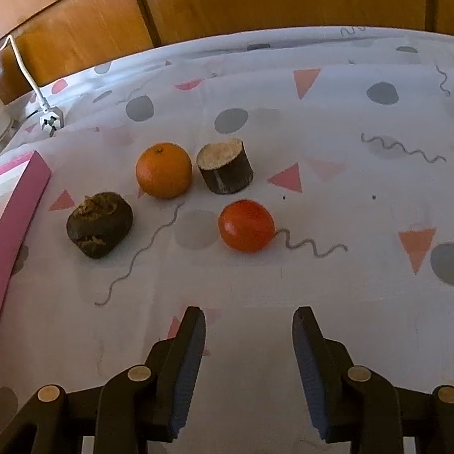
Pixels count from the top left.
### If the dark brown fruit located at (97, 225) were nudged toward the picture's centre line, which way would it travel, right or left?
Right

### If the image is cropped to the columns between its right edge and the cut stub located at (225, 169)'s center, is the dark brown fruit located at (97, 225)'s center inside the crop?
No

